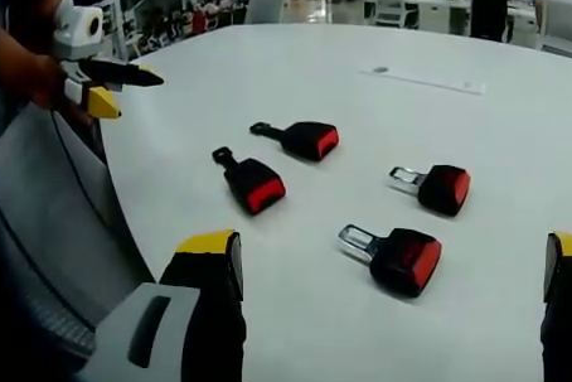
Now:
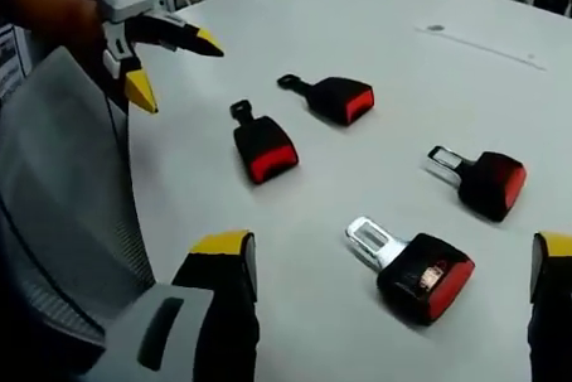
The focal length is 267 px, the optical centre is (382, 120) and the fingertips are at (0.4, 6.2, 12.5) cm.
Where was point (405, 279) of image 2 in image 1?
[391, 263]
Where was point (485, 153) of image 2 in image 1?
[435, 166]
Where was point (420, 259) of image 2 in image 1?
[399, 246]
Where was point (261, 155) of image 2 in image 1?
[254, 190]
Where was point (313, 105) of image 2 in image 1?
[286, 146]
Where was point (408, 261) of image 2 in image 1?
[390, 250]
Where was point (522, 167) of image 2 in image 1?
[465, 172]
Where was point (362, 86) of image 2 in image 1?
[327, 127]
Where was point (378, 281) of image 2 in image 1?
[370, 268]
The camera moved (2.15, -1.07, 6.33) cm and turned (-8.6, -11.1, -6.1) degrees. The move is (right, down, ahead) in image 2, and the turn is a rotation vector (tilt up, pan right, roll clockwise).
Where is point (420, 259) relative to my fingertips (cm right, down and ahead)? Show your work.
Same point in image 1: (399, 246)
Lens distortion: significant, but it mostly cancels in the depth
Without the rotation = (399, 246) rotated by (8.6, 11.1, 6.1) degrees = (439, 206)
Parallax in y = 206 - 259 = -53 px
Pixels from centre = 206 - 120 = 86 px
Depth = (focal length * move down - pixels from centre * move ahead) / parallax = (267 * (-1.07) - 86 * 6.33) / (-53) = (-285.69 - 544.38) / (-53) = -830.07 / (-53) = 15.7 cm
Right of the camera ≈ 2.5 cm
Down from the camera ≈ 9.1 cm
From the fingertips = (right, down, depth) - fingertips = (2.5, 9.1, 15.7) - (0.4, 6.2, 12.5) = (2.1, 2.9, 3.2) cm
If I closed now, would that point be between the fingertips? no
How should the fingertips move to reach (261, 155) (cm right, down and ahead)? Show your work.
Same point in image 1: (254, 190)
Lens distortion: too large to triangulate
Depth ≈ 22.4 cm
Right of the camera ≈ -11.0 cm
Down from the camera ≈ 3.2 cm
From the fingertips = (right, down, depth) - fingertips = (-11.0, 3.2, 22.4) - (0.4, 6.2, 12.5) = (-11.4, -3.0, 9.9) cm
If I closed now, would that point be between the fingertips? no
